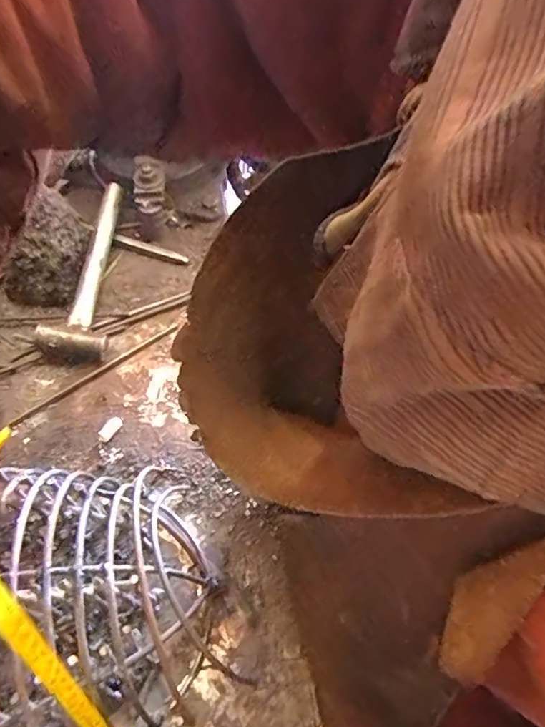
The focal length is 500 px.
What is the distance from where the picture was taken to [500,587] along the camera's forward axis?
0.18 meters

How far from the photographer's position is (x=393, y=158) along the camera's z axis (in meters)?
0.21

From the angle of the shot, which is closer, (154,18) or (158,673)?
(154,18)

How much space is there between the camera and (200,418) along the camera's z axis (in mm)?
240

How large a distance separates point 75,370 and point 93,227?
19.1 centimetres

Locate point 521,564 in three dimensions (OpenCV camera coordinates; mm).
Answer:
(83, 69, 169)

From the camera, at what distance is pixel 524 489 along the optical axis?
0.14m

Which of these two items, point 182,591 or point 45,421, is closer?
point 182,591

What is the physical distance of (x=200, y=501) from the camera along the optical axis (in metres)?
0.45

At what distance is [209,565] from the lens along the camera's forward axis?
1.355 feet

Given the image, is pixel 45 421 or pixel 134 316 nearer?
pixel 45 421

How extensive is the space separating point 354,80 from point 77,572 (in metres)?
0.33

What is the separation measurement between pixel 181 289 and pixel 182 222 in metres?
0.10

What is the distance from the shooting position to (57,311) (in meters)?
0.57

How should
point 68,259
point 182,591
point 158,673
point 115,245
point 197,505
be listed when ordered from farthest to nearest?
1. point 115,245
2. point 68,259
3. point 197,505
4. point 182,591
5. point 158,673

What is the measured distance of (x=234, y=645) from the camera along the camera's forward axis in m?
0.37

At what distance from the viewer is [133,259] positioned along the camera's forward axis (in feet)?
2.08

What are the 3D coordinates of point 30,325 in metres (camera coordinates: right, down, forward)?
(-0.280, -0.041, 0.565)

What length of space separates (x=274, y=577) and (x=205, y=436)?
0.23 metres

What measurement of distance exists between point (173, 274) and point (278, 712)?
0.48m

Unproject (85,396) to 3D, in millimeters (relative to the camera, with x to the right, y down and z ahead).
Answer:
(-199, 36, 515)

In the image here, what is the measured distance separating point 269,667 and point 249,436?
0.746 ft

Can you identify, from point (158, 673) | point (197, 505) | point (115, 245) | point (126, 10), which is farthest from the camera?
point (115, 245)
